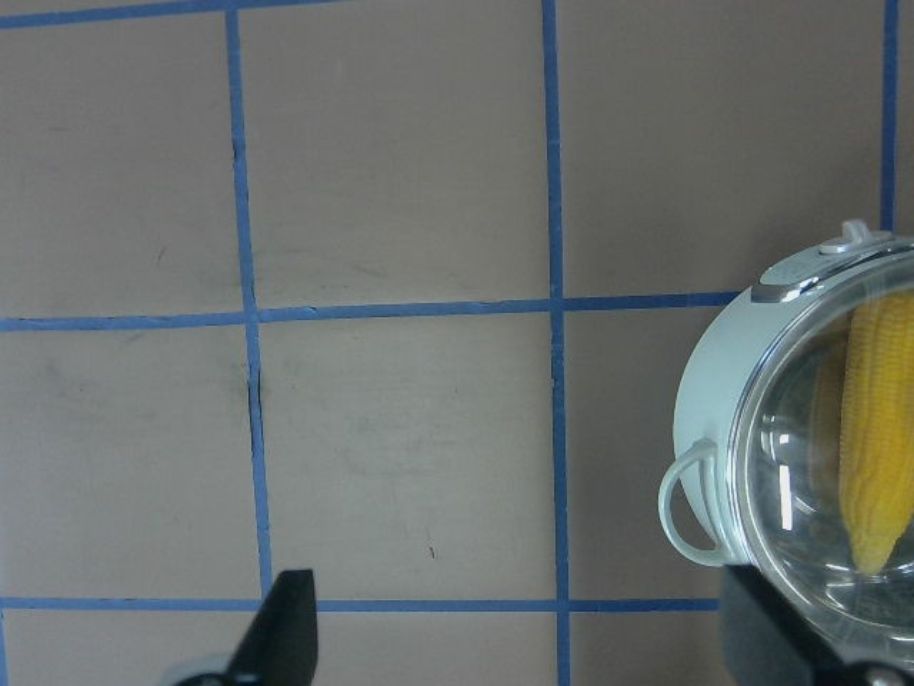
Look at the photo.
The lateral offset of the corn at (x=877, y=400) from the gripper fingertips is twenty-four centimetres right.
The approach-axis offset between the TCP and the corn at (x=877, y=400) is twenty-four centimetres.
